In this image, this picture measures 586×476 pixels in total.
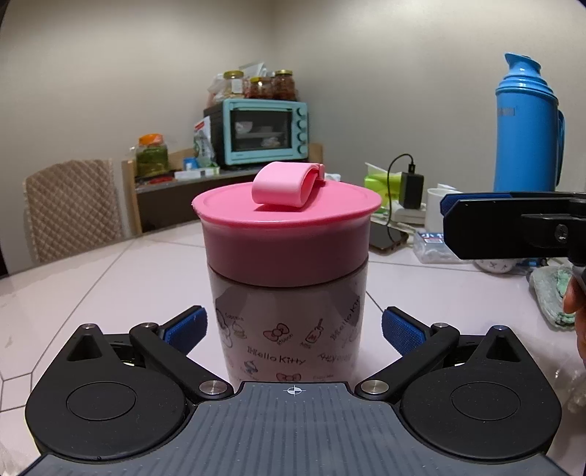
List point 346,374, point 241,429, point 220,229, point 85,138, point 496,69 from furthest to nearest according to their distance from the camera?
point 85,138
point 496,69
point 346,374
point 220,229
point 241,429

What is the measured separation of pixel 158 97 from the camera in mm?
1024

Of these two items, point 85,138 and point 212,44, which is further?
point 212,44

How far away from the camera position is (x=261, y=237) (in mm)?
98

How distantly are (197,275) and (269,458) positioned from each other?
32.7cm

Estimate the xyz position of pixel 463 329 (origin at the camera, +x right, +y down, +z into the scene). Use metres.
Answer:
(0.164, 0.085, 0.219)

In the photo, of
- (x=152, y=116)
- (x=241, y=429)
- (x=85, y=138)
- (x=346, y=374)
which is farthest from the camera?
(x=152, y=116)

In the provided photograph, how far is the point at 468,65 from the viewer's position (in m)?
0.629

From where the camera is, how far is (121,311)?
0.257 meters

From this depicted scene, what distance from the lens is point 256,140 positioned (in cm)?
116.6

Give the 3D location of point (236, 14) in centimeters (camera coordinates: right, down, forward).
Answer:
(-31.4, -125.4, 110.2)

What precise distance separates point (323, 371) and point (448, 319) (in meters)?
0.180

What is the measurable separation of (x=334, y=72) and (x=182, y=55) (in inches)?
28.89

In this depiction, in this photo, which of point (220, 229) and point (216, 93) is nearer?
point (220, 229)

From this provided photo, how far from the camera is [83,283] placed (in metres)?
0.308

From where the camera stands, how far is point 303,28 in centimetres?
110.0

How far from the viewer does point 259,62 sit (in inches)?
45.41

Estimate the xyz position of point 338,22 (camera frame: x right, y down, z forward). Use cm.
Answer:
(20.6, -100.1, 94.3)

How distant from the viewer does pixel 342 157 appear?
3.826 feet

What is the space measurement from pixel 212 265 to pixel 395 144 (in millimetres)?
1011

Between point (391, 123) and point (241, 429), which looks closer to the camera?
point (241, 429)

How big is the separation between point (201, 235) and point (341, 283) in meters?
0.427

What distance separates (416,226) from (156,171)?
99.0 cm
